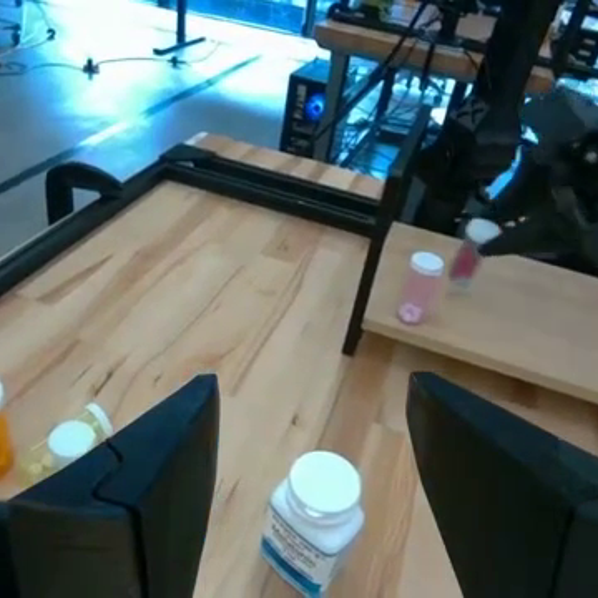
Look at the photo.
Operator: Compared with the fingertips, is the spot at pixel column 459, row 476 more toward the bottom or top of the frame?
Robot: The spot at pixel column 459, row 476 is closer to the bottom edge than the fingertips.
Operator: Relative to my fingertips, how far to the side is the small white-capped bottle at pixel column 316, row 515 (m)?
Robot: 0.016 m to the right, approximately.
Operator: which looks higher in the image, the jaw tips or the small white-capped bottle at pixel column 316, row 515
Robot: In the image, the jaw tips appear higher than the small white-capped bottle at pixel column 316, row 515.
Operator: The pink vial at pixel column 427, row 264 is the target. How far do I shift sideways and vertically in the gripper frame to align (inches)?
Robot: It's 4.8 in to the right and 2.5 in down.
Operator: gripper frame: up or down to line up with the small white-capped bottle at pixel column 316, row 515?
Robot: Move the gripper down.
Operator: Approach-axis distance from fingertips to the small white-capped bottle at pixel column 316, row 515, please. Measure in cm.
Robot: Approx. 12.8 cm.
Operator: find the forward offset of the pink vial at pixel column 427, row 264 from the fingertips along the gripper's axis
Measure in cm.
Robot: About 32.8 cm.
